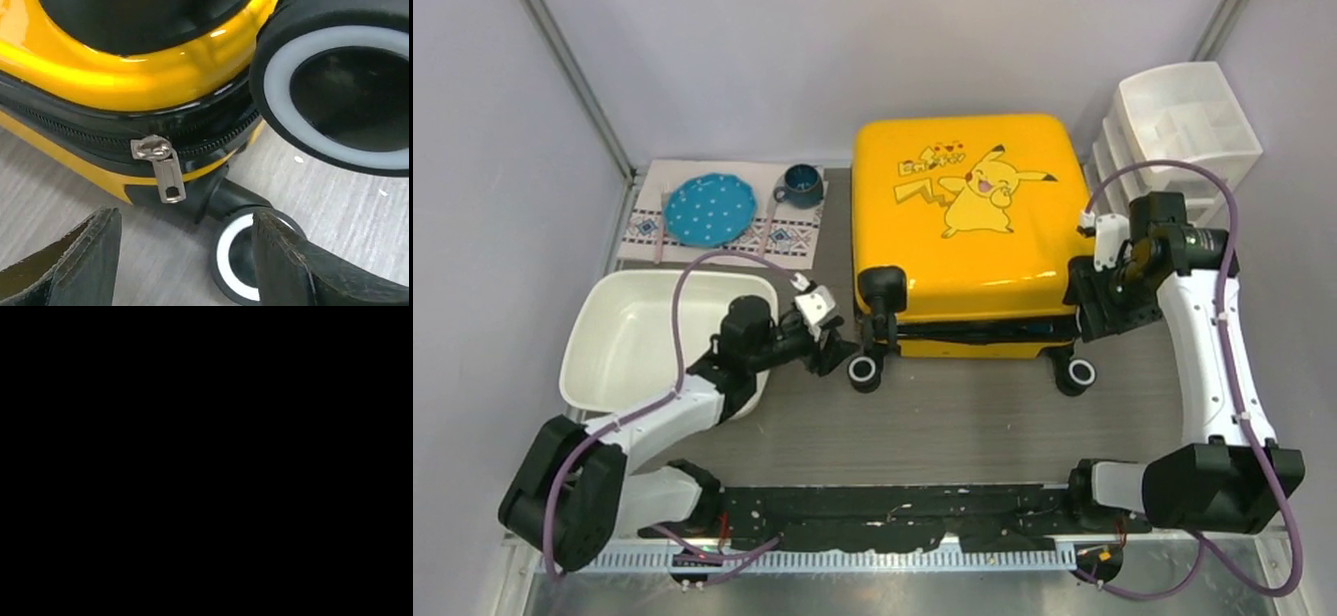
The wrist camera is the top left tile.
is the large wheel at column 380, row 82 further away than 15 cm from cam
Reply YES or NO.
NO

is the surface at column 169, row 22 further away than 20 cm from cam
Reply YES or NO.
NO

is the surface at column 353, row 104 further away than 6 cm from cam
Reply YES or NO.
YES

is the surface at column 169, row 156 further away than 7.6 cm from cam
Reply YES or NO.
YES

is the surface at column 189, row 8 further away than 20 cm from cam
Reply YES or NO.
NO

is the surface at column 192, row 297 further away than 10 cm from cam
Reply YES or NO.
YES

